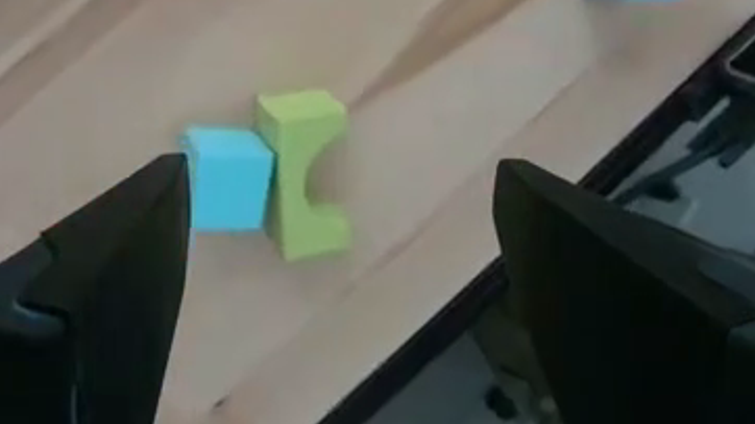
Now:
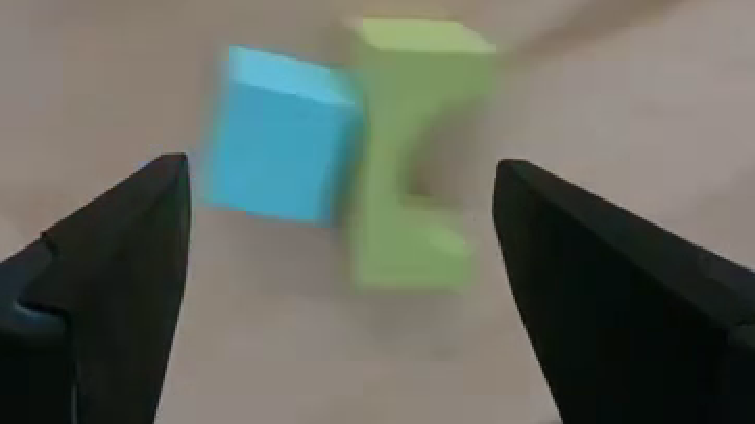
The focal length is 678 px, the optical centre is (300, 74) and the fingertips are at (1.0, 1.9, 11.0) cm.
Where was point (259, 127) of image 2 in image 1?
[221, 178]
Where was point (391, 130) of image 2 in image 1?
[296, 164]
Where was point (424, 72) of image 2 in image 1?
[310, 129]
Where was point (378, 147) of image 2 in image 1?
[287, 175]
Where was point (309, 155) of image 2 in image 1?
[253, 189]
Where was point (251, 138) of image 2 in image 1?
[217, 185]
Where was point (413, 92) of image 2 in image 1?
[306, 139]
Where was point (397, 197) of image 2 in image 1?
[307, 202]
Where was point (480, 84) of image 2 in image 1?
[342, 127]
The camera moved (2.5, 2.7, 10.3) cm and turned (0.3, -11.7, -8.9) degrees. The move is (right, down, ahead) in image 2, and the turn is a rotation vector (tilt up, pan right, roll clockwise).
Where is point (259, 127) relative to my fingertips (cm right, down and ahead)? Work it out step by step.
Same point in image 1: (221, 178)
Lens distortion: small
With the camera's turn undone = (221, 178) rotated by (-0.3, 11.7, 8.9) degrees = (344, 178)
Parallax in x = 344 - 259 = 85 px
Pixels from centre = 344 - 300 = 44 px
Depth = (focal length · move right - pixels from centre · move ahead) / parallax = (678 · 2.5 - 44 · 10.3) / 85 = (1695 - 453.2) / 85 = 1241.8 / 85 = 14.6 cm
Right of the camera = (x - centre x) · depth / focal length = (259 - 300) · 14.6 / 678 = -0.9 cm
Down from the camera = (y - centre y) · depth / focal length = (127 - 74) · 14.6 / 678 = 1.1 cm
From the fingertips = (right, down, depth) - fingertips = (-0.9, 1.1, 14.6) - (1.0, 1.9, 11.0) = (-1.9, -0.8, 3.6) cm
Between the fingers? no
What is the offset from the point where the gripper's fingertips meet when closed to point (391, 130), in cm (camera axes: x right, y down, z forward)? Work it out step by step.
Same point in image 1: (296, 164)
Lens distortion: small
With the camera's turn undone = (296, 164) rotated by (-0.3, 11.7, 8.9) degrees = (421, 178)
Parallax in y = 178 - 130 = 48 px
Pixels from centre = 178 - 74 = 104 px
Depth = (focal length · move down - pixels from centre · move ahead) / parallax = (678 · 2.7 - 104 · 10.3) / 48 = (1830.6 - 1071.2) / 48 = 759.4 / 48 = 15.8 cm
Right of the camera = (x - centre x) · depth / focal length = (391 - 300) · 15.8 / 678 = 2.1 cm
Down from the camera = (y - centre y) · depth / focal length = (130 - 74) · 15.8 / 678 = 1.3 cm
From the fingertips = (right, down, depth) - fingertips = (2.1, 1.3, 15.8) - (1.0, 1.9, 11.0) = (1.1, -0.6, 4.8) cm
Between the fingers? no
